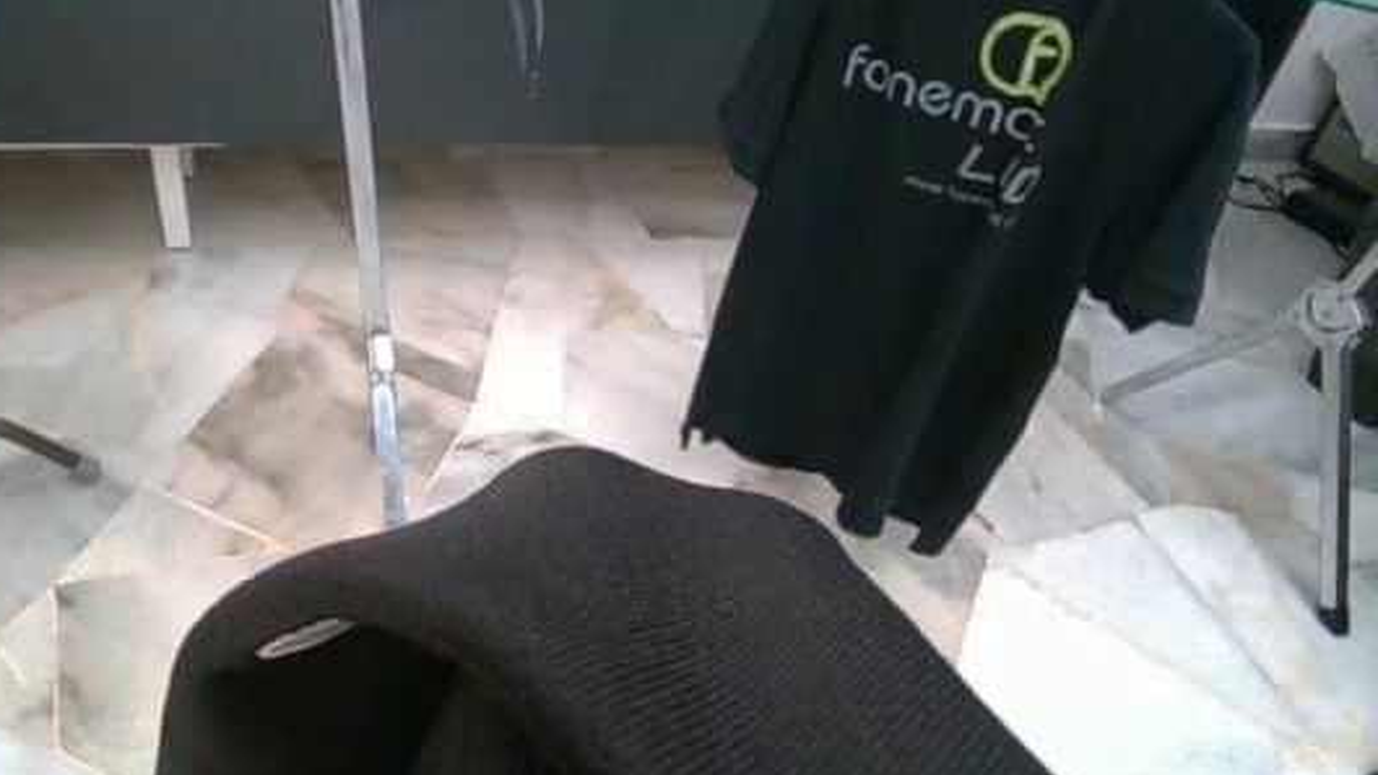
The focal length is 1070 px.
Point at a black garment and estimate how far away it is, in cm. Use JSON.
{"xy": [989, 107], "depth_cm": 86.9}
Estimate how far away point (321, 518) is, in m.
1.273
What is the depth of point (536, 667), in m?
0.065
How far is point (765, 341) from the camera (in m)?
1.109
